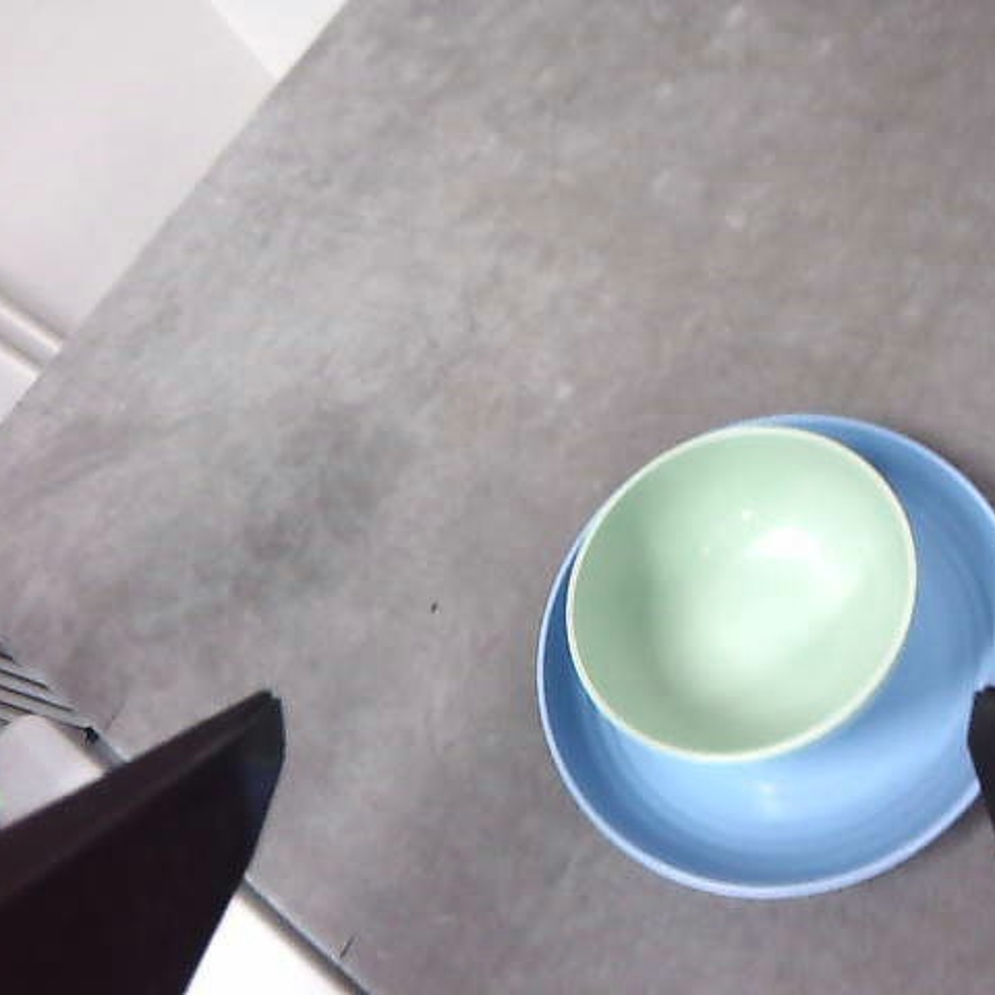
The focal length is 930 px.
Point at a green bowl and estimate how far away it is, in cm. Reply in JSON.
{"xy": [745, 575], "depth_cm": 40.7}
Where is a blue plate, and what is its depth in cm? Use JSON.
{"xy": [809, 819], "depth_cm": 34.8}
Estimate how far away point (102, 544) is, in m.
0.608
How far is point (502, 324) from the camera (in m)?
0.552
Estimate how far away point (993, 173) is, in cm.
45.8
